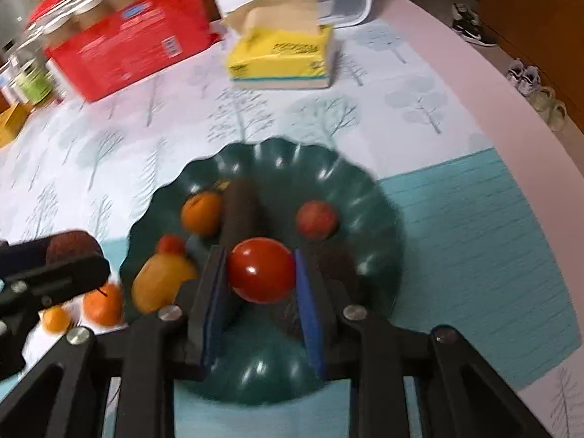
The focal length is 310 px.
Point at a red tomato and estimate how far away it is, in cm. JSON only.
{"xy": [260, 264], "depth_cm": 10.8}
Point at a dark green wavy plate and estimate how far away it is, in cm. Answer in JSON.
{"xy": [263, 367], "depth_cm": 19.0}
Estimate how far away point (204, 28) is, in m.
0.500
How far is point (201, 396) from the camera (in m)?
0.171
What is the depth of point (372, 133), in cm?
31.1
